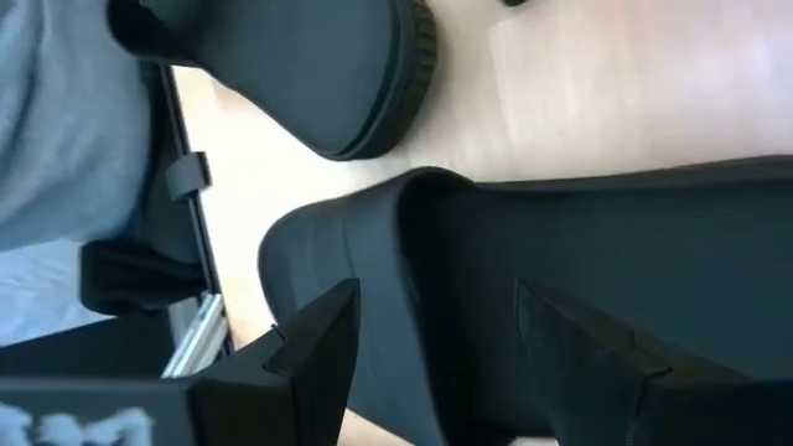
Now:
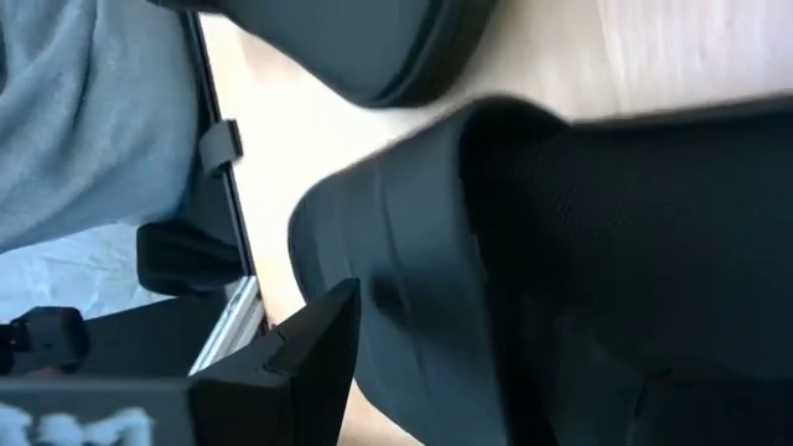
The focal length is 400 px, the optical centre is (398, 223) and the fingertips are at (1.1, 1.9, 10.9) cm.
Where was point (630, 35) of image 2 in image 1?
[522, 119]
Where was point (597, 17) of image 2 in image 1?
[500, 105]
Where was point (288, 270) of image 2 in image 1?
[256, 288]
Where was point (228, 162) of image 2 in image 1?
[196, 190]
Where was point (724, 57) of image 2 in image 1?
[578, 137]
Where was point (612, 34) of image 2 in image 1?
[510, 117]
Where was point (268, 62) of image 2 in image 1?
[238, 105]
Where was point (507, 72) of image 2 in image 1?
[437, 141]
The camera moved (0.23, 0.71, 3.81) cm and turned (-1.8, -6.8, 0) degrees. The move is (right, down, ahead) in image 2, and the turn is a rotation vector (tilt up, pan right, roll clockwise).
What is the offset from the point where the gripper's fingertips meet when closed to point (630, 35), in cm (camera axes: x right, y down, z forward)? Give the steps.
In image 1: (522, 119)
Lens distortion: small
Corrected for the turn = (522, 119) rotated by (1.8, 6.8, 0) degrees = (578, 100)
Disparity in y = 100 − 35 = 65 px
Pixels from centre = 100 − 223 = -123 px
Depth = (focal length × move down − pixels from centre × move ahead) / disparity = (400 × 0.71 − (-123) × 3.81) / 65 = (284 − (-468.63)) / 65 = 752.63 / 65 = 11.6 cm
Right of the camera = (x − centre x) × depth / focal length = (630 − 398) × 11.6 / 400 = 6.7 cm
Down from the camera = (y − centre y) × depth / focal length = (35 − 223) × 11.6 / 400 = -5.5 cm
Offset = (right, down, depth) − fingertips = (6.7, -5.5, 11.6) − (1.1, 1.9, 10.9) = (5.6, -7.4, 0.7) cm
Would closing now pinch that exact spot? no
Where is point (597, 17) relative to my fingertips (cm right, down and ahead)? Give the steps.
In image 1: (500, 105)
Lens distortion: small
Corrected for the turn = (500, 105) rotated by (1.8, 6.8, 0) degrees = (554, 86)
Disparity in y = 86 − 17 = 69 px
Pixels from centre = 86 − 223 = -137 px
Depth = (focal length × move down − pixels from centre × move ahead) / disparity = (400 × 0.71 − (-137) × 3.81) / 69 = (284 − (-521.97)) / 69 = 805.97 / 69 = 11.7 cm
Right of the camera = (x − centre x) × depth / focal length = (597 − 398) × 11.7 / 400 = 5.8 cm
Down from the camera = (y − centre y) × depth / focal length = (17 − 223) × 11.7 / 400 = -6.0 cm
Offset = (right, down, depth) − fingertips = (5.8, -6.0, 11.7) − (1.1, 1.9, 10.9) = (4.7, -7.9, 0.8) cm
Would closing now pinch that exact spot? no
